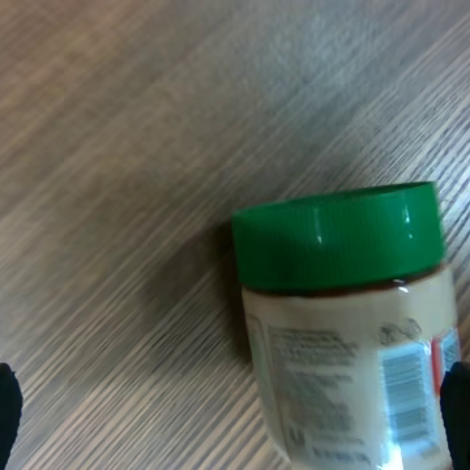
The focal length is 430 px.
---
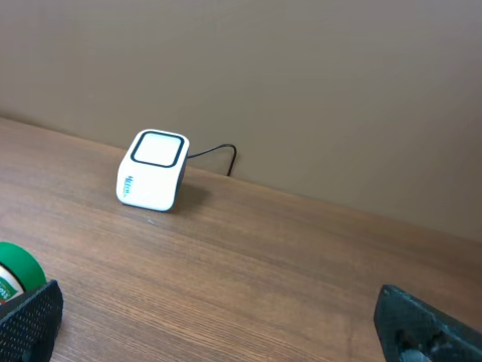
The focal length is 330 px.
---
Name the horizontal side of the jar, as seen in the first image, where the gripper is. left
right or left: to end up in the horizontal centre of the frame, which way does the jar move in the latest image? right
